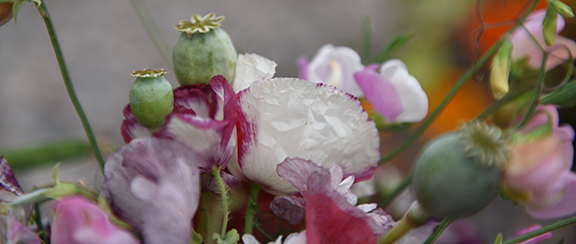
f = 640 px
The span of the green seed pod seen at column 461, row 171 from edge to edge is 3.1 cm.
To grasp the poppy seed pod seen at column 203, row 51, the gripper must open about 2.9 cm.
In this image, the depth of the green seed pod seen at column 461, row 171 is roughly 23.3 cm.
